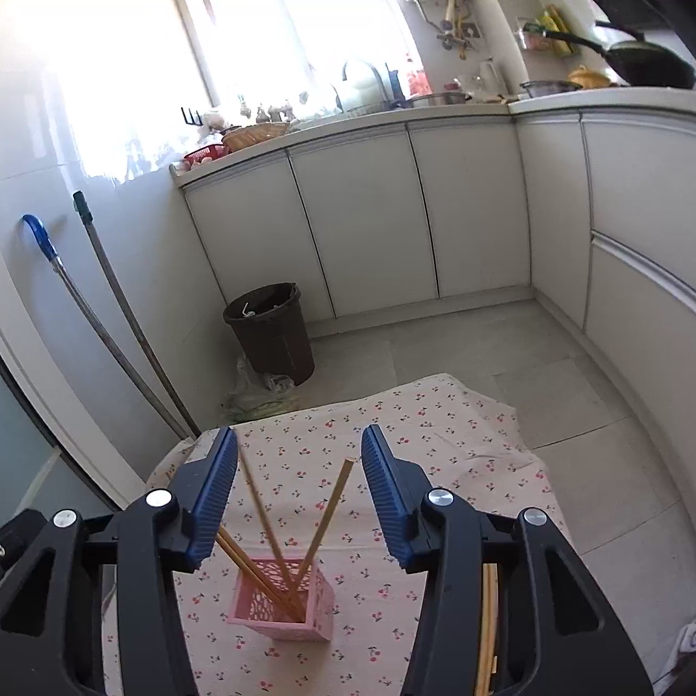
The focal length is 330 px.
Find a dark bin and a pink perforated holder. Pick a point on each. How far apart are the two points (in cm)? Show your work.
Dark bin: at (274, 341), depth ≈ 101.2 cm
Pink perforated holder: at (250, 610), depth ≈ 24.4 cm
Offset across the image ≈ 28.4 cm
Depth offset = 101.2 − 24.4 = 76.8 cm
Total distance = √(offset across the image² + depth offset²) = √(28.4² + 76.8²) = 81.9 cm
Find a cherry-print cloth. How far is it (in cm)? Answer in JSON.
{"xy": [461, 436], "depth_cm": 42.9}
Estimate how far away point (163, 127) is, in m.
0.94
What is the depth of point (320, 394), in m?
1.05
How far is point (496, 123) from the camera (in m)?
0.75
